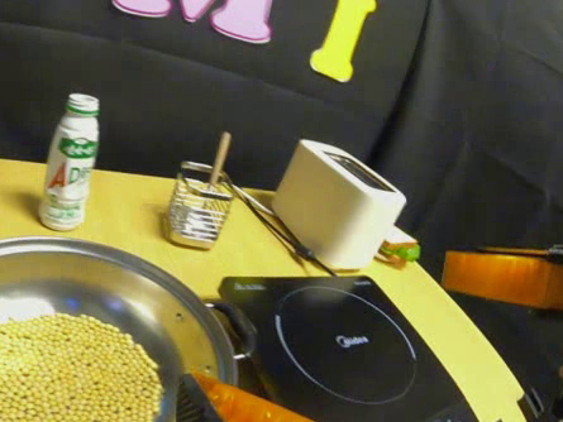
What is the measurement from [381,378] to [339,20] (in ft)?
2.892

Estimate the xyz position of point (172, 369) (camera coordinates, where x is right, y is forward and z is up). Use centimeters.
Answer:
(-9.0, 35.4, -17.3)

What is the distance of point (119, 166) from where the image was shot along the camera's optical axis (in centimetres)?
76.4

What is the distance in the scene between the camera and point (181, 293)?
0.375 metres

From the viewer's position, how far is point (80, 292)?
0.361 meters

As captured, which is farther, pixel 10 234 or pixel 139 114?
pixel 139 114

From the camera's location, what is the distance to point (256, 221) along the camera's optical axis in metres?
0.754

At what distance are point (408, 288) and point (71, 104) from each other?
0.668 m

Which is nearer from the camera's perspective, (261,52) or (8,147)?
(8,147)

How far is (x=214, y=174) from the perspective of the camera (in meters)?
0.623

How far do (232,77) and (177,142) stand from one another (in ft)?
0.649

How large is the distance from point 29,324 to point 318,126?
870 mm

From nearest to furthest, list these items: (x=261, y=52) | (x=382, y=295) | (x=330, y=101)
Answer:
(x=382, y=295)
(x=261, y=52)
(x=330, y=101)

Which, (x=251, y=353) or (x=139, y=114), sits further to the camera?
(x=139, y=114)

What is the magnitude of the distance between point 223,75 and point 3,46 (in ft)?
1.459

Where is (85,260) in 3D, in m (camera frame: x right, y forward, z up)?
(-0.186, 0.353, -0.057)

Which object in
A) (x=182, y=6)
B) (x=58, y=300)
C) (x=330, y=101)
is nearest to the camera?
(x=58, y=300)

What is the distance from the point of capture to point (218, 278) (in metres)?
0.545

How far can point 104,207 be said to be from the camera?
58.8cm

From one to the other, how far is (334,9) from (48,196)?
83.5 centimetres

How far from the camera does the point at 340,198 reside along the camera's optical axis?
65.9 cm

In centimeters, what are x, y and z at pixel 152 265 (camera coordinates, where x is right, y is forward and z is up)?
(-12.6, 38.4, -6.3)

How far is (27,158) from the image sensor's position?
25.36 inches
